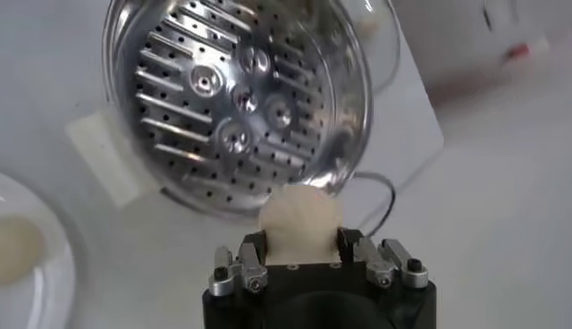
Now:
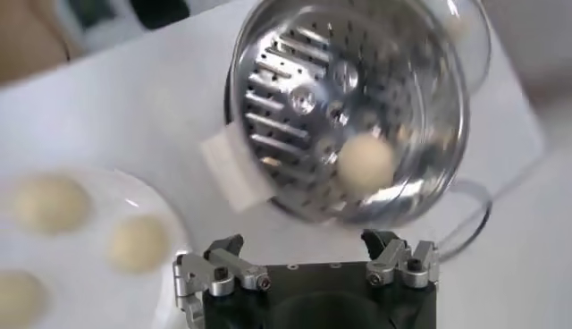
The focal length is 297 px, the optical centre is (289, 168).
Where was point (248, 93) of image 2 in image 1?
[139, 70]
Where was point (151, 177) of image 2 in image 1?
[20, 167]
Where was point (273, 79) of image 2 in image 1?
[171, 56]
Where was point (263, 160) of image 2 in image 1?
[157, 147]
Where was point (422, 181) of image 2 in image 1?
[332, 171]
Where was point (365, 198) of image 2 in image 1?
[275, 188]
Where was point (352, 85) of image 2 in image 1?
[261, 69]
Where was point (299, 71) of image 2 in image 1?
[202, 49]
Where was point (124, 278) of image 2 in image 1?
out of view
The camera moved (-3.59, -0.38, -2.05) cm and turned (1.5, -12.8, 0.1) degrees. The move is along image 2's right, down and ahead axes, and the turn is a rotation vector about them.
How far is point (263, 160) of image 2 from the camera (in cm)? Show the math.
Same point in image 1: (157, 147)
Lens distortion: small
Corrected for the turn = (157, 147) rotated by (-1.5, 12.8, -0.1) degrees = (230, 156)
Disparity in x = 230 - 263 = -33 px
Pixels from centre = 230 - 289 = -59 px
Depth = (focal length × move right - pixels from centre × move ahead) / disparity = (297 × (-3.59) - (-59) × (-2.05)) / (-33) = (-1066.23 - 120.95) / (-33) = -1187.18 / (-33) = 36.0 cm
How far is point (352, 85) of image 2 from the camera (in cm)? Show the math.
Same point in image 1: (261, 69)
Lens distortion: small
Corrected for the turn = (261, 69) rotated by (-1.5, 12.8, -0.1) degrees = (327, 77)
Disparity in x = 327 - 352 = -25 px
Pixels from centre = 327 - 289 = 38 px
Depth = (focal length × move right - pixels from centre × move ahead) / disparity = (297 × (-3.59) - 38 × (-2.05)) / (-25) = (-1066.23 - (-77.9)) / (-25) = -988.33 / (-25) = 39.5 cm
